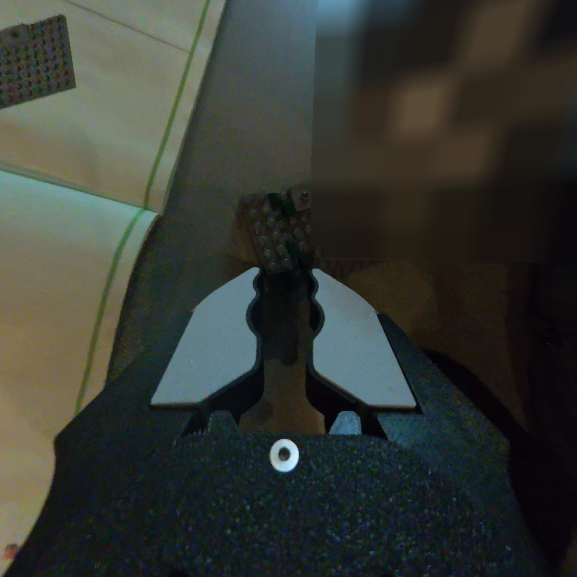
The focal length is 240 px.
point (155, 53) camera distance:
5.5 inches
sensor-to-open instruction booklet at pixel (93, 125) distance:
5.1 inches
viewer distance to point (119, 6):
5.4 inches
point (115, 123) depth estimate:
5.2 inches
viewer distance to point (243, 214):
5.8 inches
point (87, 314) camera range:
4.4 inches
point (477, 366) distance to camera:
7.3 inches
